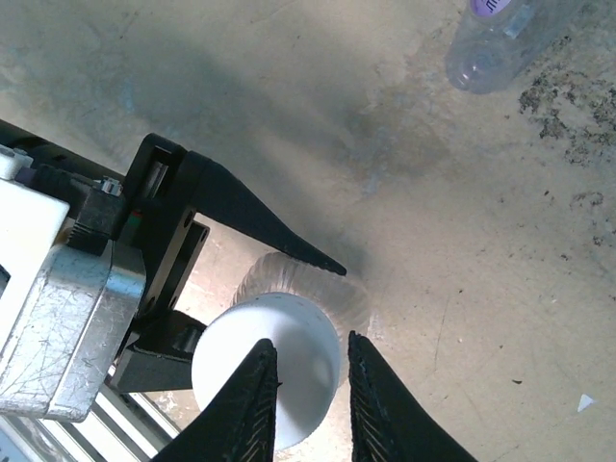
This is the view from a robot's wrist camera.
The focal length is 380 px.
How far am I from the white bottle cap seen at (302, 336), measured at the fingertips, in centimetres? approx 0.7 centimetres
